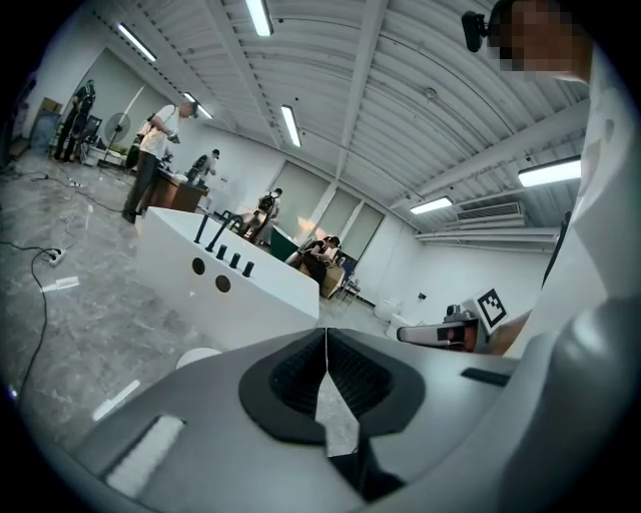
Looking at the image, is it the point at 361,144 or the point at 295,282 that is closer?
the point at 295,282

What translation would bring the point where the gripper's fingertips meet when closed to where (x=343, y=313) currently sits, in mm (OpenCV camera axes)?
(365, 1032, 2572)

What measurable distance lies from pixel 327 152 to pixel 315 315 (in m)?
3.839

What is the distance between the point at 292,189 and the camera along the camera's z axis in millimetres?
4214

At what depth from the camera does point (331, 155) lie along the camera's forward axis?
3438mm

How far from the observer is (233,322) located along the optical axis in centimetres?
83.3

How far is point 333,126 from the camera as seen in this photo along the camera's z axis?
2.355 m

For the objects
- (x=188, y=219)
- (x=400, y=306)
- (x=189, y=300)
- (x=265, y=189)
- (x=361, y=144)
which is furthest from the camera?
(x=265, y=189)

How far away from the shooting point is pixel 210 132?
12.274 ft

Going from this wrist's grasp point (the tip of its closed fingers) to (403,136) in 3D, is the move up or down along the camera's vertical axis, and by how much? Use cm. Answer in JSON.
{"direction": "up", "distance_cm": 181.9}

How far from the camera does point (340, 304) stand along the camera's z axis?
10.094 feet

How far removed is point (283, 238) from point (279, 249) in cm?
28.7

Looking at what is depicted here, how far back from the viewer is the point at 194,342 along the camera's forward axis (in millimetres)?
734

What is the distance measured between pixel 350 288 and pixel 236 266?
304.9 centimetres

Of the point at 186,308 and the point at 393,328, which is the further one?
the point at 393,328

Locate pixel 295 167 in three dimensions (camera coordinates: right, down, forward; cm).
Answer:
(-81.1, -262.1, 417.6)

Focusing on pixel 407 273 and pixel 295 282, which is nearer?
pixel 295 282

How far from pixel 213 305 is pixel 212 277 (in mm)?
188

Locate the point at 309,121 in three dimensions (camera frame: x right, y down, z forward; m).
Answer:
(-0.259, -2.679, 2.471)

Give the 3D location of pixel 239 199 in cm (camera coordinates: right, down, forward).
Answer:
(-243.8, -160.9, 399.3)

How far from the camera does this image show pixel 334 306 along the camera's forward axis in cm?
279.5

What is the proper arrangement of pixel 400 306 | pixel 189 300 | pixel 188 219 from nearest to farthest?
pixel 189 300
pixel 188 219
pixel 400 306

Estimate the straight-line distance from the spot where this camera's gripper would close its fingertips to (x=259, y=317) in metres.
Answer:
0.878

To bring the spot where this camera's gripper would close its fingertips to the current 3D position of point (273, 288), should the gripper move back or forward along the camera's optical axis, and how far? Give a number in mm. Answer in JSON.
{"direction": "forward", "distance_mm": 796}

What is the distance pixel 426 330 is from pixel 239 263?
40.92 inches

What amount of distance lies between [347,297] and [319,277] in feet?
4.668

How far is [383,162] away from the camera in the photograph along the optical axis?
8.665 feet
